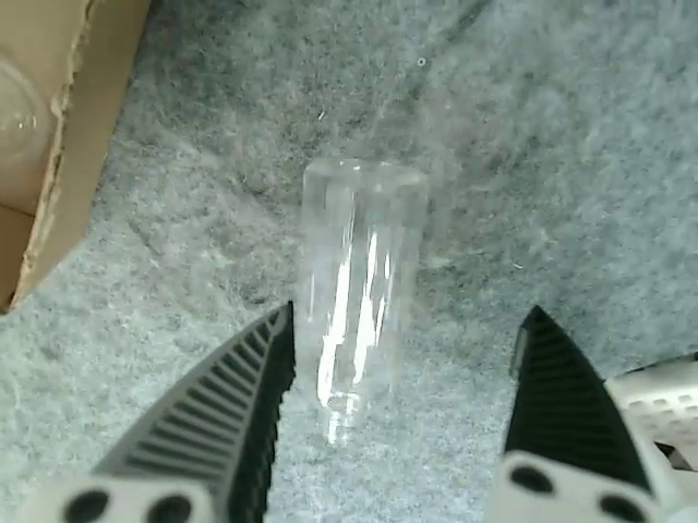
What's the camera's distance to the point at column 599, row 29? Answer: Somewhere near 17.5 cm.
In this picture, how far from the camera is the point at column 14, row 455? Answer: Looks like 26.5 cm.
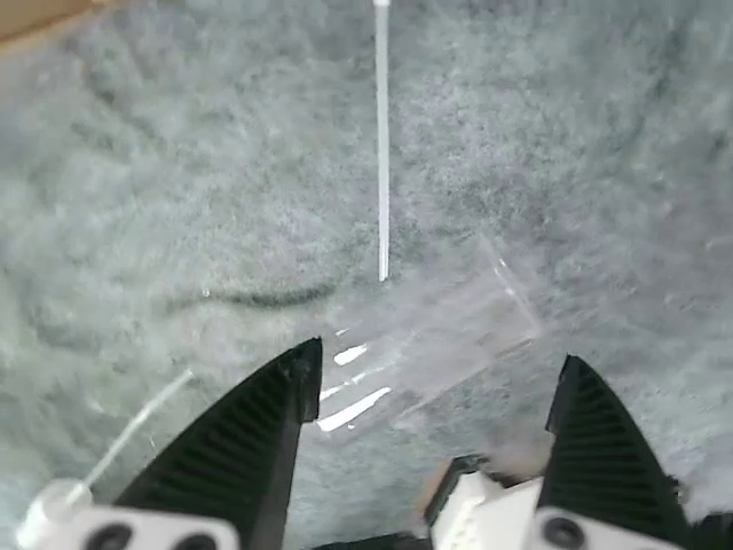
What's the camera's distance to the point at column 403, row 266? Answer: Somewhere near 19.9 cm.
In this picture, how far from the camera is the point at column 276, row 413? Answer: Looks like 10.5 cm.
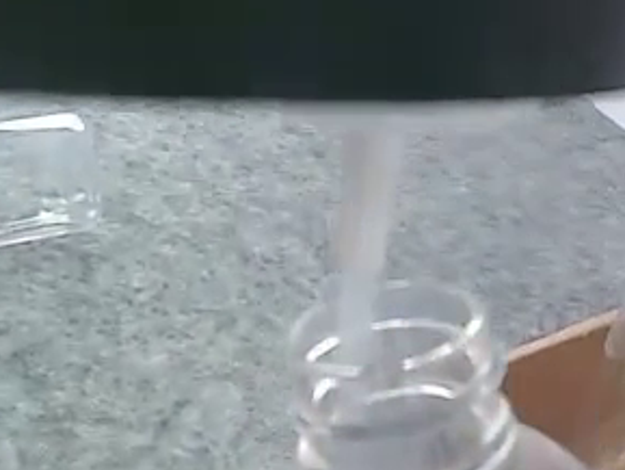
What's the camera's distance to the point at column 530, row 141? Answer: Somewhere near 55.0 cm.
In this picture, how far from the camera is the point at column 507, row 159? Answer: Looks like 52.8 cm.
